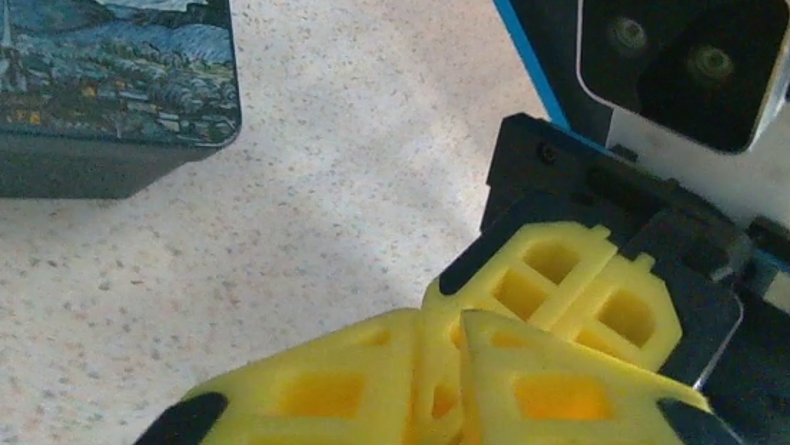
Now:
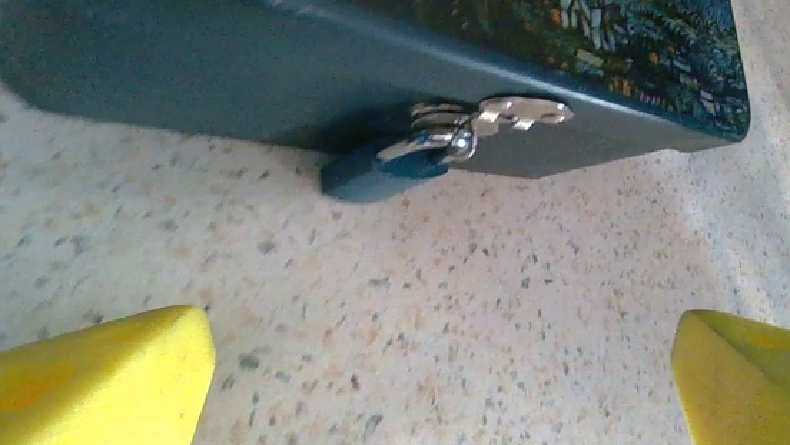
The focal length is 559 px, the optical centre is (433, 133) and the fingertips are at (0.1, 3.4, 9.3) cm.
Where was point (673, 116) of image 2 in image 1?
[109, 136]
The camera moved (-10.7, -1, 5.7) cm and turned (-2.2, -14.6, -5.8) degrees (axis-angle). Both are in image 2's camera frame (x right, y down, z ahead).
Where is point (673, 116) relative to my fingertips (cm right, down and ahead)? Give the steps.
Same point in image 1: (109, 136)
Lens distortion: small
With the camera's turn undone = (109, 136) rotated by (2.2, 14.6, 5.8) degrees = (280, 93)
Shift in x = 280 − 673 = -393 px
Pixels from centre = 280 − 433 = -153 px
Depth = (focal length × move right − pixels from centre × move ahead) ÷ shift = (559 × (-10.7) − (-153) × 5.7) ÷ (-393) = (-5981.3 − (-872.1)) ÷ (-393) = -5109.2 ÷ (-393) = 13.0 cm
Right of the camera = (x − centre x) × depth ÷ focal length = (673 − 433) × 13.0 ÷ 559 = 5.6 cm
Down from the camera = (y − centre y) × depth ÷ focal length = (116 − 133) × 13.0 ÷ 559 = -0.4 cm
From the fingertips = (right, down, depth) − fingertips = (5.6, -0.4, 13.0) − (0.1, 3.4, 9.3) = (5.5, -3.8, 3.7) cm
If I closed now, would that point be between the fingertips? no
